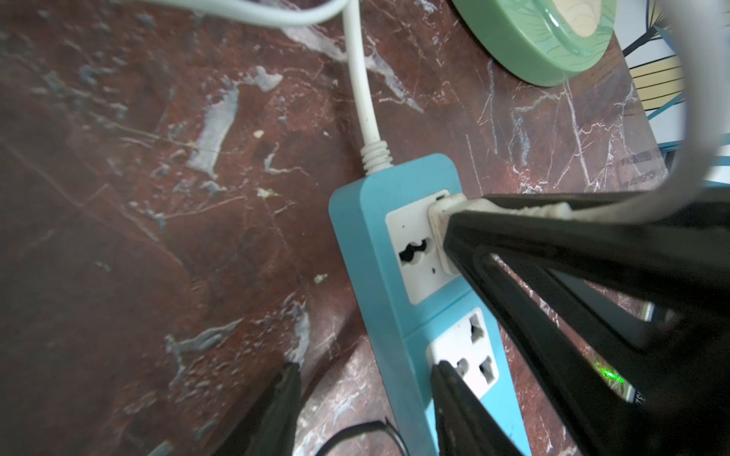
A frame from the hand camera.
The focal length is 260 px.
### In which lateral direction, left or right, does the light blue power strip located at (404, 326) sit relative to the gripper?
Right, judging by the image.

